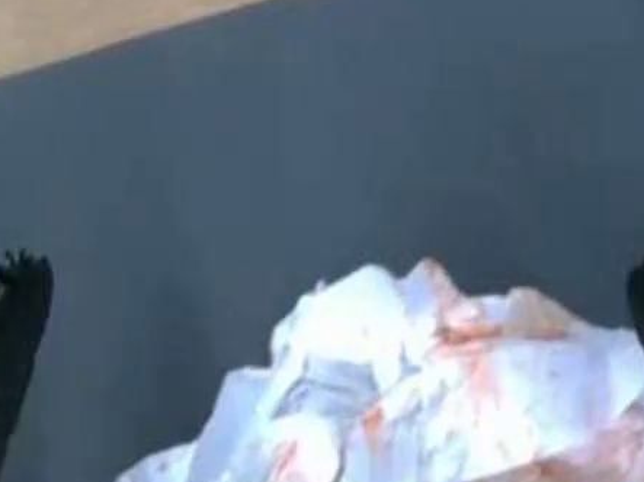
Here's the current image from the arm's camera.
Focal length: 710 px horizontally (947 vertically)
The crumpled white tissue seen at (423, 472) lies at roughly 12.6 centimeters from the camera.
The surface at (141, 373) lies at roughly 15.4 centimeters from the camera.
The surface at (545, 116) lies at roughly 18.6 centimeters from the camera.
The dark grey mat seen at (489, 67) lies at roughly 19.2 centimeters from the camera.
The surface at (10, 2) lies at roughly 20.0 centimeters from the camera.
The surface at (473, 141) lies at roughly 18.2 centimeters from the camera.
